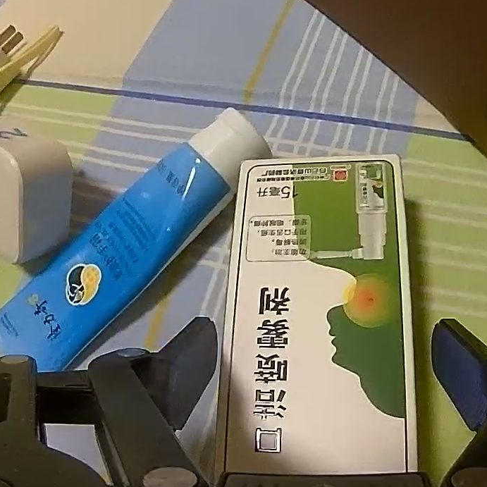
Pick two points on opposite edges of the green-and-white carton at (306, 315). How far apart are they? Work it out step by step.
Actual size ≈ 4.8 cm
Opposite edges: (225, 315), (411, 315)
Size in pixels = 411 - 225 = 186 px
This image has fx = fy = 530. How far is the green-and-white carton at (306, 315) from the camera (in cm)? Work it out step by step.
Depth = focal length × actual size / size in pixels = 530 × 4.8 / 186 = 13.7 cm
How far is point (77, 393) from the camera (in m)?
0.083
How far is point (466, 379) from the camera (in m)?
0.110
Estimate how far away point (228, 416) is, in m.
0.120
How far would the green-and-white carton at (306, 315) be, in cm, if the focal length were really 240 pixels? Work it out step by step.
Depth = focal length × actual size / size in pixels = 240 × 4.8 / 186 = 6.2 cm
